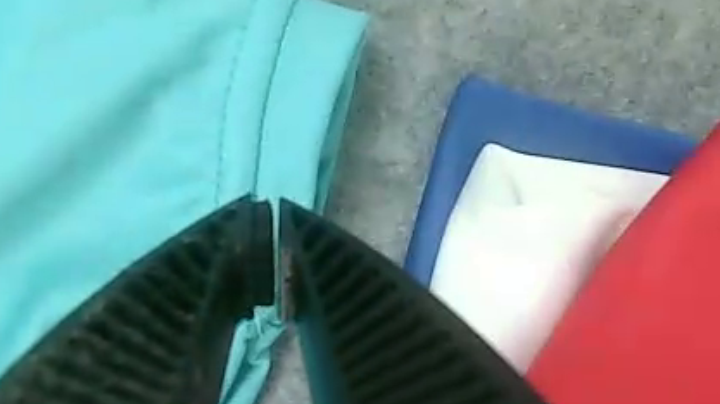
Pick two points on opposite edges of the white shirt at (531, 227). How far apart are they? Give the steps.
True span: about 3.2 cm
Opposite edges: (466, 179), (590, 271)
Span in pixels = sqrt((590 - 466)^2 + (271 - 179)^2) = 154 px
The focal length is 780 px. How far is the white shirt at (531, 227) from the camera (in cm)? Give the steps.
Depth = focal length * true span / span in pixels = 780 * 3.2 / 154 = 16.2 cm
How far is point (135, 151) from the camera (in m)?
0.168
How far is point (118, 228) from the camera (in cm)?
17.0
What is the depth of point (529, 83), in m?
0.186
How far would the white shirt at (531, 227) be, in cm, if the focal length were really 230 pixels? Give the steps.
Depth = focal length * true span / span in pixels = 230 * 3.2 / 154 = 4.8 cm
